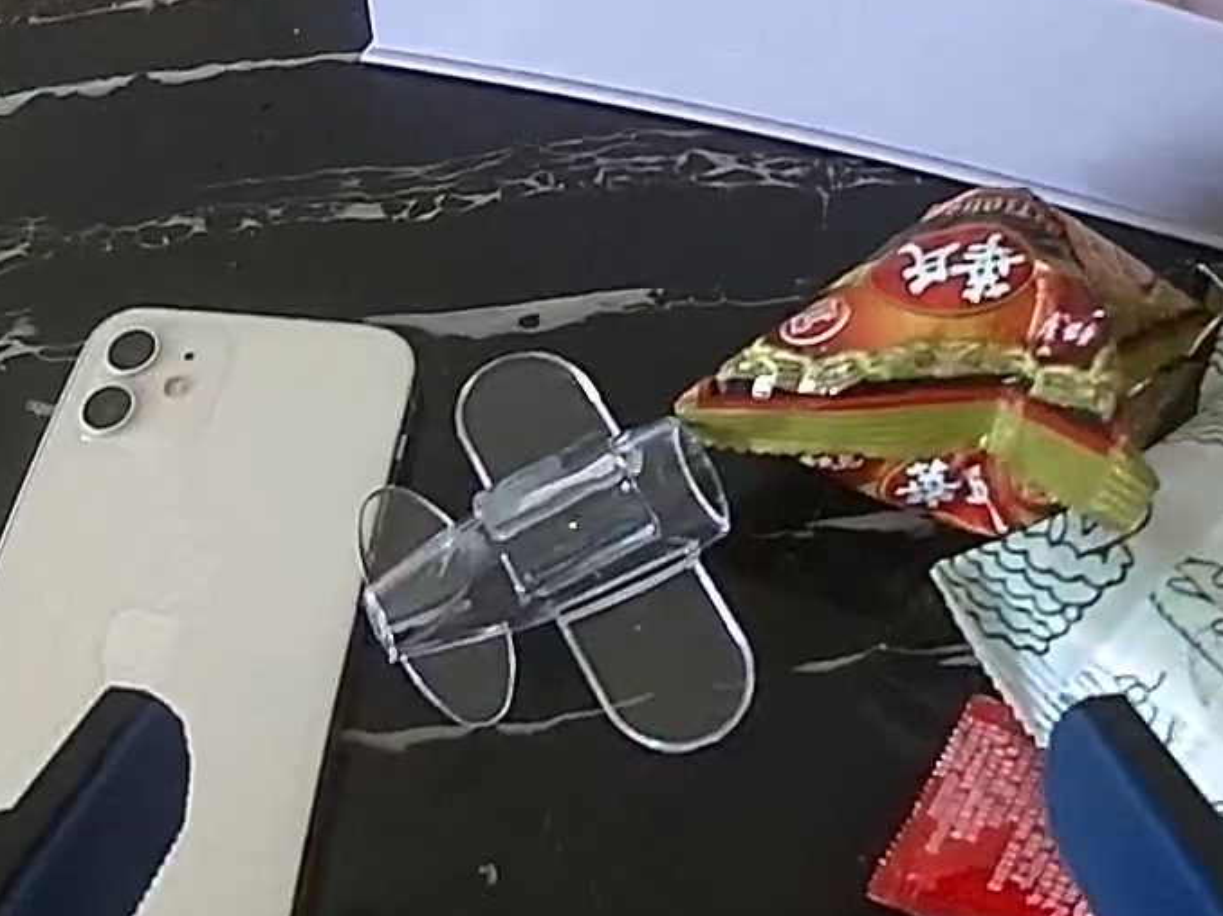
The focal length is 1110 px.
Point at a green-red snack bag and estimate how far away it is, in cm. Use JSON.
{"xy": [982, 377], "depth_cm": 15.9}
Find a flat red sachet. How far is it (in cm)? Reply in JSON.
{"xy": [991, 846], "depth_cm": 15.1}
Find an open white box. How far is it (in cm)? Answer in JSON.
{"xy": [801, 71], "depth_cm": 24.2}
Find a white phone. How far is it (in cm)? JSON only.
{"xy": [239, 574], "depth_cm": 17.7}
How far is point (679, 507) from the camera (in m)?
0.173
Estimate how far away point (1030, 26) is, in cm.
21.4
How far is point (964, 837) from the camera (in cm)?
15.4
